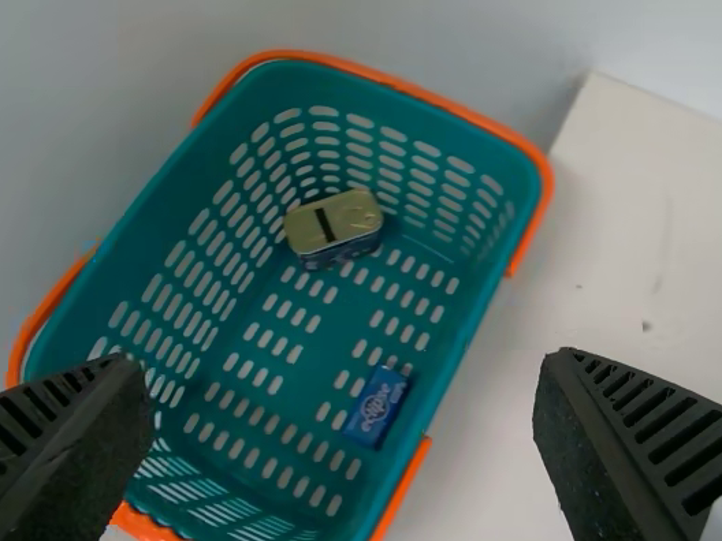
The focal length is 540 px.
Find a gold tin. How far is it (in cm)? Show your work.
Pixel: (334, 222)
Edges: (287, 242), (383, 214)
Size in the image = √((383 − 287)² + (242 − 214)²) = 100 px
Real size ≈ 10.3 cm
Distance = focal length × real size / size in the image = 540 × 10.3 / 100 = 55.6 cm
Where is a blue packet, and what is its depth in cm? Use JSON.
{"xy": [375, 406], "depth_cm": 51.4}
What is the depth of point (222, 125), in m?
0.421
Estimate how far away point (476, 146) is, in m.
0.447
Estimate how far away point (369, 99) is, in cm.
46.2
